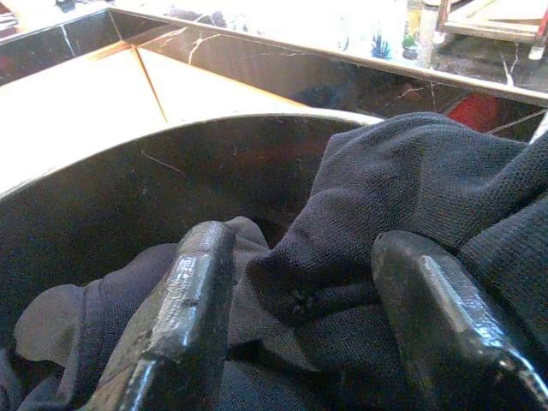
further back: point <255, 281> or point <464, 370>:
point <255, 281>
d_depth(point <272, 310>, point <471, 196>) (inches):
1.1
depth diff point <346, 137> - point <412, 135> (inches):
0.8
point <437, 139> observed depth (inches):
4.2
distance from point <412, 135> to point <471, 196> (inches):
1.3
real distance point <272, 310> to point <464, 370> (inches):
2.5
